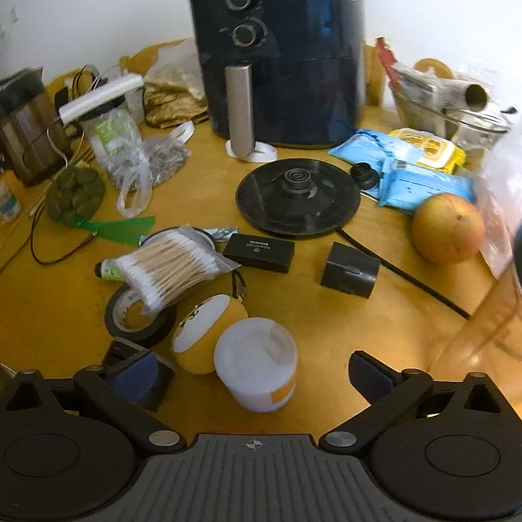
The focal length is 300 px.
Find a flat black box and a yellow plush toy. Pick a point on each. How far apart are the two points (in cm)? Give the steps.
Flat black box: at (258, 252), depth: about 29.9 cm
Yellow plush toy: at (204, 333), depth: about 21.2 cm
Gap in the image plane: about 7.7 cm
Depth gap = 29.9 - 21.2 = 8.7 cm
Distance = sqrt(gap in the image plane^2 + depth gap^2) = sqrt(7.7^2 + 8.7^2) = 11.6 cm
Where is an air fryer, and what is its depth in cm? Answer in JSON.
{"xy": [280, 64], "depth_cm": 32.0}
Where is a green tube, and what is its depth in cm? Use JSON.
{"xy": [106, 270], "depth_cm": 30.1}
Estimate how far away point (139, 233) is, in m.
0.357
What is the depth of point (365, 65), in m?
0.373
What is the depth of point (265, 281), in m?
0.293
